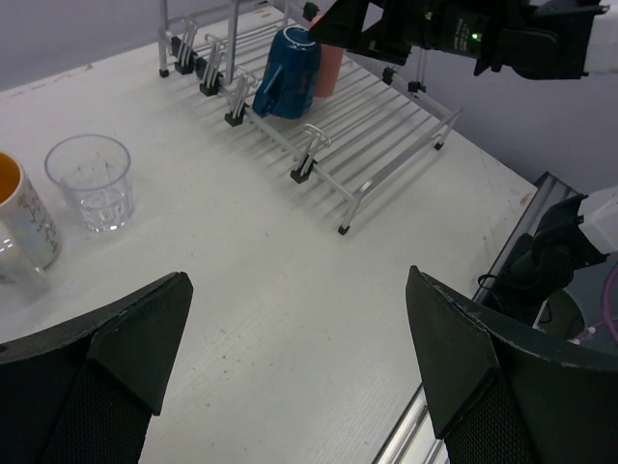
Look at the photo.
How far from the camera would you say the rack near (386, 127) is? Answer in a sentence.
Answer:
The camera is 70.0 cm from the rack near (386, 127).
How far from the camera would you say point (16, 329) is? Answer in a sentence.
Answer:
The camera is 37.7 cm from point (16, 329).
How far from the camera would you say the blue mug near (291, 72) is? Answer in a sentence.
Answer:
The camera is 51.5 cm from the blue mug near (291, 72).
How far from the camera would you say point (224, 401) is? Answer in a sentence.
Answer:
The camera is 38.6 cm from point (224, 401).
